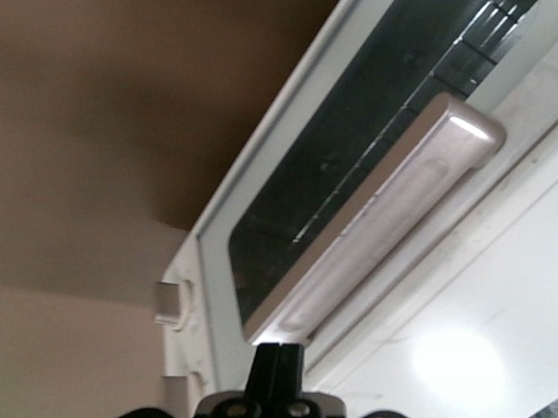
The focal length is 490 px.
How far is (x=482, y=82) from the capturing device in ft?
0.584

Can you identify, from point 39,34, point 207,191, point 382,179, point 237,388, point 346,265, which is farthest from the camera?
point 207,191

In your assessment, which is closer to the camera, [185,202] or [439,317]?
[439,317]

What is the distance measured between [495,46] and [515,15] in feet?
0.041

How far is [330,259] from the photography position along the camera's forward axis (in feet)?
0.601

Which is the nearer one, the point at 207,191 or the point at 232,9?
the point at 232,9

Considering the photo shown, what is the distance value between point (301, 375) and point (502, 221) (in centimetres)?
8.8

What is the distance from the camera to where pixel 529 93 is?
0.514 feet

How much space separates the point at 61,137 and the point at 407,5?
23.8cm

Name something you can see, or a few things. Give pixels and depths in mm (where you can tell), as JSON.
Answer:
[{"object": "silver bar handle", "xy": [382, 222], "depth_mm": 174}, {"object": "oven door", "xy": [376, 162]}]

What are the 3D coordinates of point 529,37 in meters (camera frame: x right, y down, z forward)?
(0.089, -0.061, 0.164)

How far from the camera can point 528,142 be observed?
0.152 m

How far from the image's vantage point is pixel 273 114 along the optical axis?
321 mm

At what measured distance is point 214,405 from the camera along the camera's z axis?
11.0cm

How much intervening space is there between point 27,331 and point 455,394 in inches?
15.17

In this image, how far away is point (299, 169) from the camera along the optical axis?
0.935 feet

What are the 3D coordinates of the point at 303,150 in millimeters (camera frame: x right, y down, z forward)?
(15, -35, 285)

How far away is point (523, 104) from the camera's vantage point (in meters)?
0.158
